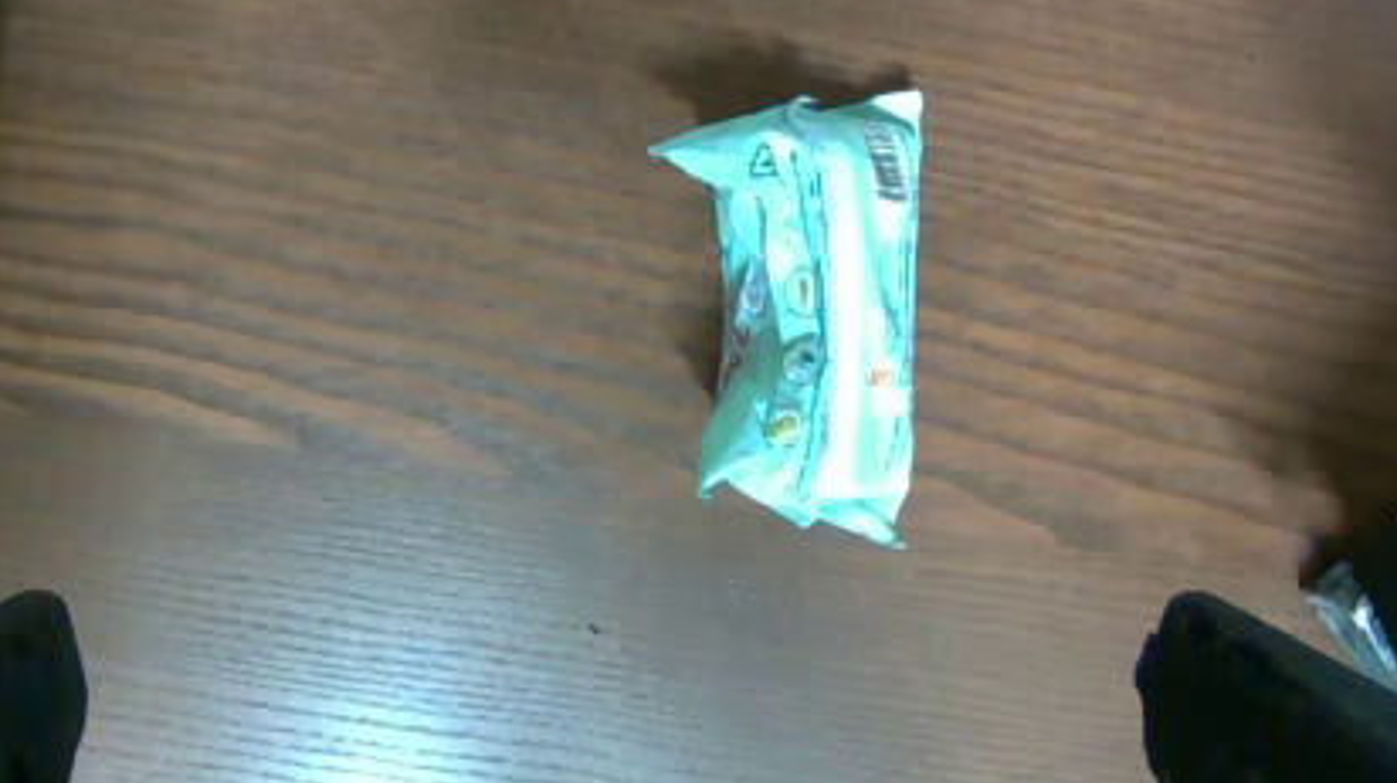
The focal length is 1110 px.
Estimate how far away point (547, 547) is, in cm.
31.5
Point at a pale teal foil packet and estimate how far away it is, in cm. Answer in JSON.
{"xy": [808, 167], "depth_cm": 28.3}
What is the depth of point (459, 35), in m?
0.32
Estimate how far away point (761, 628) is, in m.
0.32
